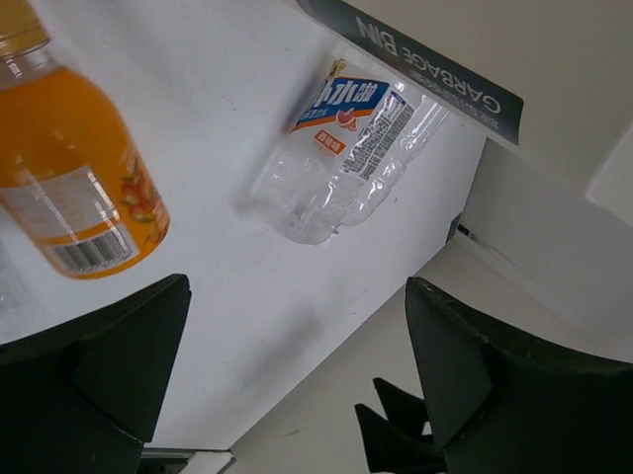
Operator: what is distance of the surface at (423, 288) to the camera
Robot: 0.126 meters
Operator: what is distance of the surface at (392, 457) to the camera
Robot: 0.471 meters
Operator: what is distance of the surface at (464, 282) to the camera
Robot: 0.945 meters
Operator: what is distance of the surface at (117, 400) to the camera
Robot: 0.097 meters
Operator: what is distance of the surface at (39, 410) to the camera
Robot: 0.069 meters
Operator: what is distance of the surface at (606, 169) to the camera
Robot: 0.101 meters
